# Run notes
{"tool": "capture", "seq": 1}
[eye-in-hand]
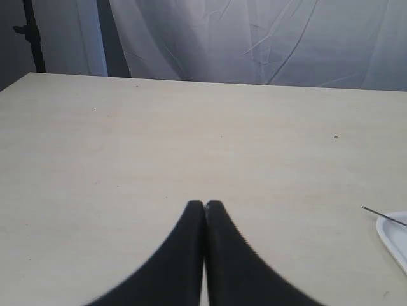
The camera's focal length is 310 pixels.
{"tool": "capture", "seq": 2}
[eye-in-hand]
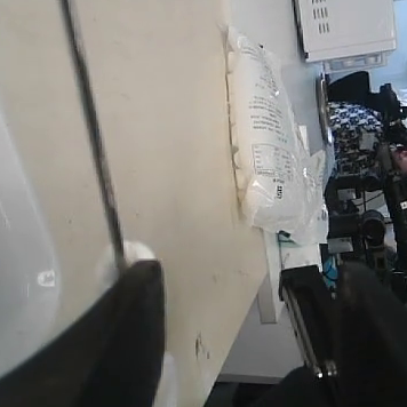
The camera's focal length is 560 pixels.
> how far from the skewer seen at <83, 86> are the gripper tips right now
11.5 in
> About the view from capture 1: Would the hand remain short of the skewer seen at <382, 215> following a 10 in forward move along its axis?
no
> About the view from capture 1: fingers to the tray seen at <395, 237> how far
12.0 in
